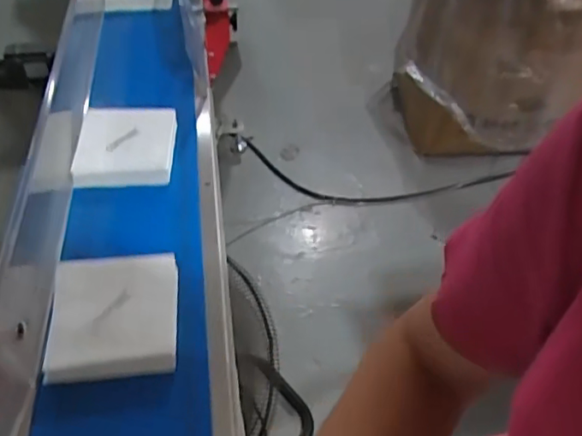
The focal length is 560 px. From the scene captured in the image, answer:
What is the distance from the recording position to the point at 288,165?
6.307 feet

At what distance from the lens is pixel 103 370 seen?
19.96 inches

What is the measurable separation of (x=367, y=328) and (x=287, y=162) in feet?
2.198

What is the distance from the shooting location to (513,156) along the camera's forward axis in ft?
6.303

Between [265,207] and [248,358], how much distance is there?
0.545m

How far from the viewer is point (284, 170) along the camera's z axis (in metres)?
1.925

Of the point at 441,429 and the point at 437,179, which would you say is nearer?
the point at 441,429

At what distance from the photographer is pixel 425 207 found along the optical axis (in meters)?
1.834

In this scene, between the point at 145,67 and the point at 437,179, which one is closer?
the point at 145,67

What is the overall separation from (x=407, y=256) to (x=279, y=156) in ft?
1.853

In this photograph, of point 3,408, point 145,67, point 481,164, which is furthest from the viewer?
point 481,164

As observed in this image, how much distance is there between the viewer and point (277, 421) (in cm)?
131.8

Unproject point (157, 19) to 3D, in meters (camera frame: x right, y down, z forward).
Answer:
(-0.229, -0.340, 0.961)

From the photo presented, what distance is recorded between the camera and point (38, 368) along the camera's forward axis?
501 millimetres

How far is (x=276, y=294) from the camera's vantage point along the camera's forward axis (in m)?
1.568

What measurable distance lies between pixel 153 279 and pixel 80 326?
82 mm

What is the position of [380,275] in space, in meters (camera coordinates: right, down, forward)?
(0.263, 0.170, 1.656)

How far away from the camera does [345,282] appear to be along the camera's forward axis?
5.440 ft

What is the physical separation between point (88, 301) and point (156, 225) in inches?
6.75

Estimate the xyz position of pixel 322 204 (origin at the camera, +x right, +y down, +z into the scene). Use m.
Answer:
(0.102, -0.043, 1.834)

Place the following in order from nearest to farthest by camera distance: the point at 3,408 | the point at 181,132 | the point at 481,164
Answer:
1. the point at 3,408
2. the point at 181,132
3. the point at 481,164

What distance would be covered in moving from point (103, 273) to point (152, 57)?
485 millimetres

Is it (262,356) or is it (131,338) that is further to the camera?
(262,356)
